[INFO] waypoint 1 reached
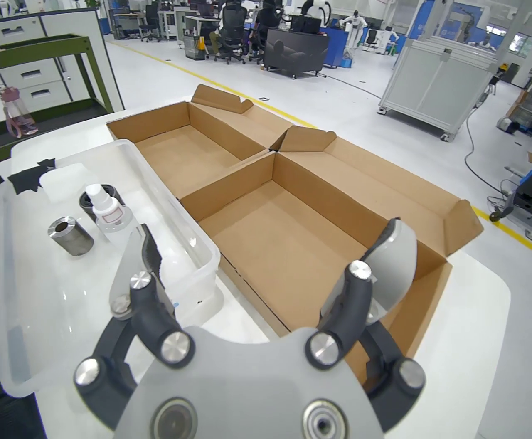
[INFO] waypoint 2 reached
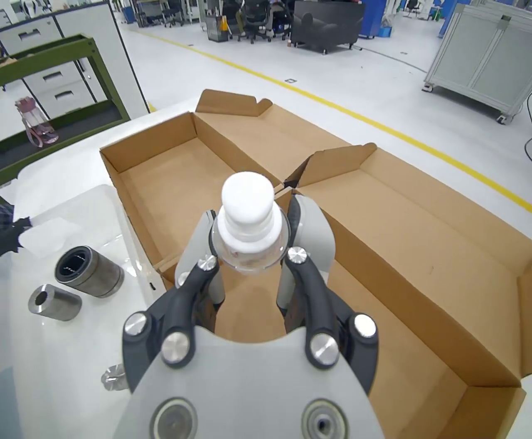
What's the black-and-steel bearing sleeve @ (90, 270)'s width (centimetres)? roughly 5.5 centimeters
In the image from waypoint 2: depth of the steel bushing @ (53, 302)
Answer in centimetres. roughly 23.7 centimeters
